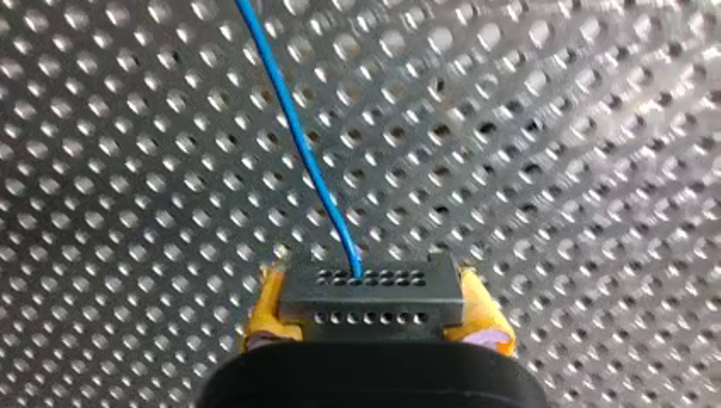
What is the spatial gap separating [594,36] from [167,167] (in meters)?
0.201

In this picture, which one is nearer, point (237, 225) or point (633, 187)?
point (633, 187)

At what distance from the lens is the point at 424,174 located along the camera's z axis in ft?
0.784

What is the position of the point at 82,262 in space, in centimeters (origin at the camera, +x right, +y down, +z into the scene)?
(-15.5, 2.4, 28.5)

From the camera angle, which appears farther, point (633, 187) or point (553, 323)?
point (553, 323)

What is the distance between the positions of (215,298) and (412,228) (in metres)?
0.118

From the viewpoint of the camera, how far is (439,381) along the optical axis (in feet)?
0.259

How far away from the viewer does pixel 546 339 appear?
0.883ft

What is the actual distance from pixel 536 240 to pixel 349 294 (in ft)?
0.519

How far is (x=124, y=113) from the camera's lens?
0.245 m

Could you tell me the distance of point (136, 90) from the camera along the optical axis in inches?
9.42

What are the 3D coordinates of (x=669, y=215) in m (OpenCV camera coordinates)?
(0.139, -0.002, 0.233)

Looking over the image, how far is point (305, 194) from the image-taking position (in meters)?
0.251

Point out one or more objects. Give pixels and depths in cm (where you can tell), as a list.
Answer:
- blue cable (293,128)
- black connector (369,286): 11.7 cm

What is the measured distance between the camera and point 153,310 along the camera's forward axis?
0.962ft

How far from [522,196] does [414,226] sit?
53 millimetres

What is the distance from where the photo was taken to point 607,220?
0.780 ft

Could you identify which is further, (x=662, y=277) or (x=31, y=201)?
(x=31, y=201)
